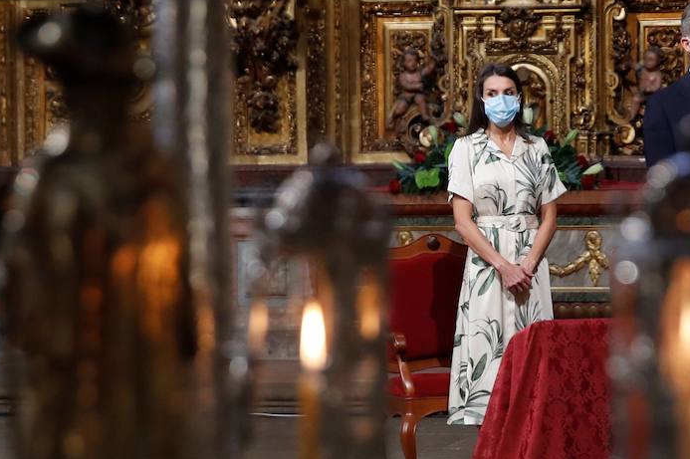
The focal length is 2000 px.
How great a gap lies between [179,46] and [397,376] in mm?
4877

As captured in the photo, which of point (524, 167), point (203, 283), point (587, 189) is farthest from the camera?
point (587, 189)

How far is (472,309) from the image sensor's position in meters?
6.99

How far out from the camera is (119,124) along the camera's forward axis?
1.72m

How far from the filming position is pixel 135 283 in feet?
5.61

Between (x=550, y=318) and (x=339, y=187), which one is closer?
(x=339, y=187)

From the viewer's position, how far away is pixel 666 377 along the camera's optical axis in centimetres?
177

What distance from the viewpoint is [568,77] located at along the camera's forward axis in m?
10.8

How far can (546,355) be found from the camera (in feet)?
18.8

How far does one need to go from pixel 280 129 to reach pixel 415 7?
103 centimetres

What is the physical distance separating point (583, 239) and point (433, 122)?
1.27 m

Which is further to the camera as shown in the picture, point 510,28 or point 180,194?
point 510,28

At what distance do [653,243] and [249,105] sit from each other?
363 inches

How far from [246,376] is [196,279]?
1.06 ft

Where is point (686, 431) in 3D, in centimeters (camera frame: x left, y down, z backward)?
(-30, 18, -177)

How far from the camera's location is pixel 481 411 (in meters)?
6.74

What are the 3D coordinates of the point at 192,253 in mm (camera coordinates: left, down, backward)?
(144, 22, -1884)

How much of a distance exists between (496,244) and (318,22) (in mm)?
4216

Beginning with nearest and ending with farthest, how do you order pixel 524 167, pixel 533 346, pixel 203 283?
pixel 203 283, pixel 533 346, pixel 524 167

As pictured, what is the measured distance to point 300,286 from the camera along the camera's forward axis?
2.21 metres

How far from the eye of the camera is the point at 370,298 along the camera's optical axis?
2241 mm

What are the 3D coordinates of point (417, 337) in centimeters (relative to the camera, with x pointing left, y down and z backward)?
(-26, 38, -712)

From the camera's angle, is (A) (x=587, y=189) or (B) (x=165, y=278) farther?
(A) (x=587, y=189)
